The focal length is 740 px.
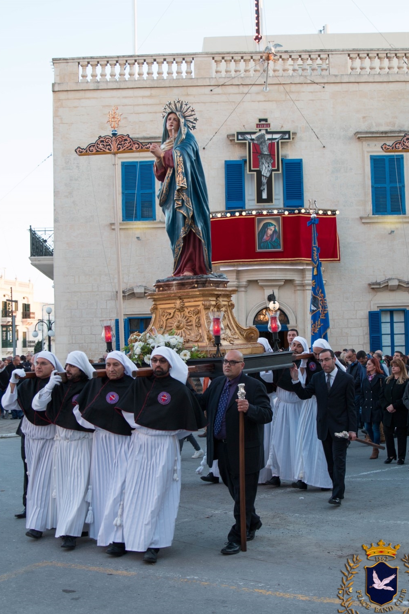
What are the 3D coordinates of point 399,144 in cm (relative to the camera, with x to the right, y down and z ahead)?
(447, -372, 1702)

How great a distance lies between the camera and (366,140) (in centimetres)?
2043

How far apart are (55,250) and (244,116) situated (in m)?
6.38

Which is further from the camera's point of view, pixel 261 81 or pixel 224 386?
pixel 261 81

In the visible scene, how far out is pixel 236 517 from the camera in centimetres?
648

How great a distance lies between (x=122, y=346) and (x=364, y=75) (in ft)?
32.8

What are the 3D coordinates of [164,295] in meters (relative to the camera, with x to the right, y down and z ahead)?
(-0.51, -0.15, 9.59)

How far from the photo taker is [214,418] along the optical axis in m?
6.77

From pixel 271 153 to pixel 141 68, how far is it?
4.63 m

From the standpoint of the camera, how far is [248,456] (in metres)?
6.59

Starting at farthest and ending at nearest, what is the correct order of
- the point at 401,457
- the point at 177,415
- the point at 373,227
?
the point at 373,227, the point at 401,457, the point at 177,415

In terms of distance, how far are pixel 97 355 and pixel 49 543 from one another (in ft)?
44.1

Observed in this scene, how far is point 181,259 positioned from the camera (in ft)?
32.3

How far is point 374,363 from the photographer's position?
12.5 metres

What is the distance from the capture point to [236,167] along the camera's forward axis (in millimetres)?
20368

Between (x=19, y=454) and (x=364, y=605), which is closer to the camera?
(x=364, y=605)

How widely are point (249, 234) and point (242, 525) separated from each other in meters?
13.9

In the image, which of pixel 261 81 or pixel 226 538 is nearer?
pixel 226 538

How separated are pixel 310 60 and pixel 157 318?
1369cm

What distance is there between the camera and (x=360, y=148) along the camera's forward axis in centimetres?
2051

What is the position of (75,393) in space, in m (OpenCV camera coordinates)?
(-1.26, 0.84, 7.22)

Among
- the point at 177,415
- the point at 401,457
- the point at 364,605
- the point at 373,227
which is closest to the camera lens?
the point at 364,605

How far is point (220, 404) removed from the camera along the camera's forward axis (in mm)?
6754
